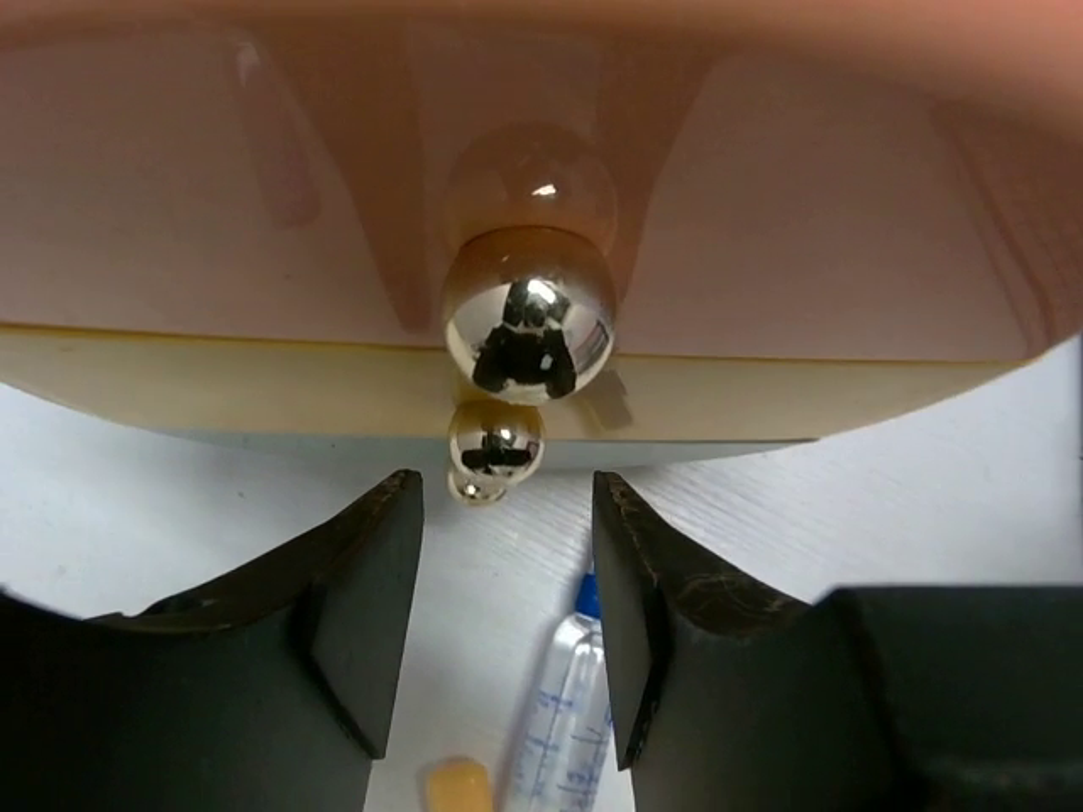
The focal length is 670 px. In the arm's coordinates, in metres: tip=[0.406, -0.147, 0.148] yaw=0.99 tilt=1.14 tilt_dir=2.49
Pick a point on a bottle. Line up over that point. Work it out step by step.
Bottle: pixel (554, 777)
Going straight down, the gripper lands at: (504, 487)
Error right in the picture ≈ 0.032 m
Error up in the picture ≈ -0.093 m
Picture right, in the arm's axes = (cos(yaw), sin(yaw)) = (cos(0.99), sin(0.99)) = (0.549, 0.836)
Picture up, in the arm's axes = (-sin(yaw), cos(yaw)) = (-0.836, 0.549)
Move = error right × picture right + error up × picture up = 0.032 × (0.549, 0.836) + (-0.093) × (-0.836, 0.549) = (0.095, -0.024) m
Target = tip + move = (0.406, -0.147) + (0.095, -0.024) = (0.501, -0.171) m
Distance to move = √(0.095² + (-0.024)²) = 0.098 m
Lined up before the move (within 0.02 m)? 0.098 ≥ 0.02, so no
